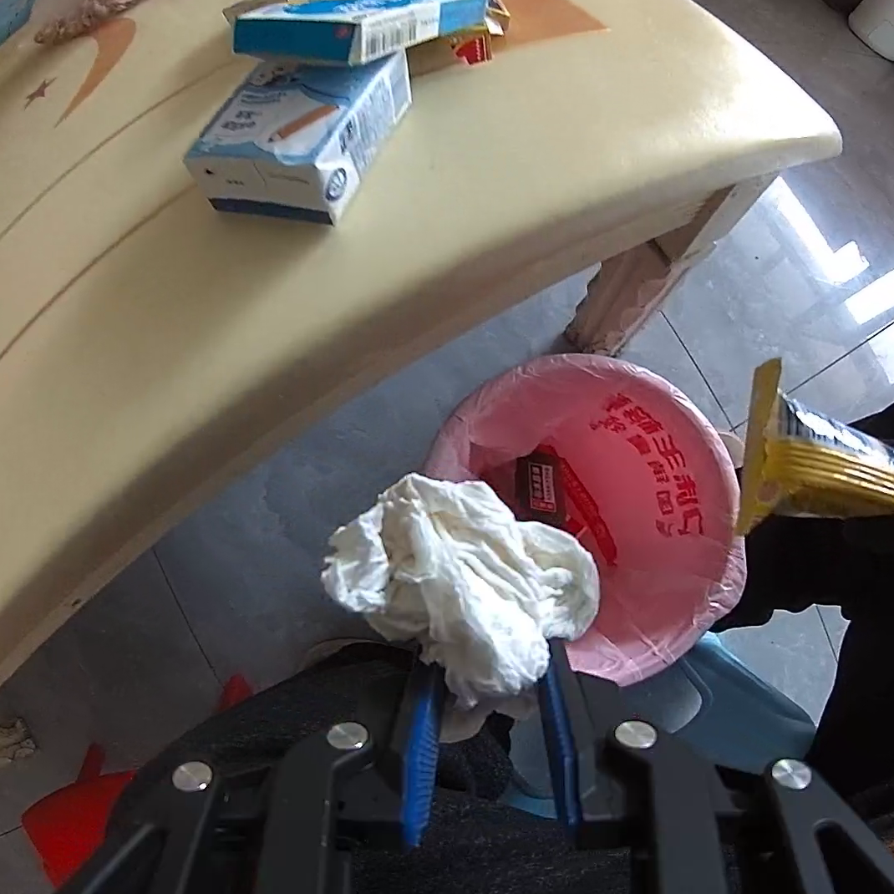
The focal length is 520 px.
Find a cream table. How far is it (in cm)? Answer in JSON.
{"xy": [76, 354], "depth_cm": 16.8}
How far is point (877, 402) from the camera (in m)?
0.71
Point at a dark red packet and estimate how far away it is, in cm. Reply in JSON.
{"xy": [544, 488], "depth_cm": 56.9}
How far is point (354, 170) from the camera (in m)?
0.17
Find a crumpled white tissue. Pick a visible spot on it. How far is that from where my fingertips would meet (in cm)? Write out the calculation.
Where the fingertips would meet: pixel (492, 649), depth ≈ 13.1 cm
Crumpled white tissue: pixel (460, 571), depth ≈ 9.5 cm
Forward = object depth - fingertip depth = 9.5 - 13.1 = -3.6 cm
Right of the fingertips ≈ -0.6 cm
Down from the fingertips ≈ -2.4 cm
Distance = sqrt(forward^2 + right^2 + down^2) = sqrt((-3.6)^2 + (-0.6)^2 + (-2.4)^2) = 4.4 cm
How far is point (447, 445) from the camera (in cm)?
37.0
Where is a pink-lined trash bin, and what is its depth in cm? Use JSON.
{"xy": [694, 513], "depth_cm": 43.5}
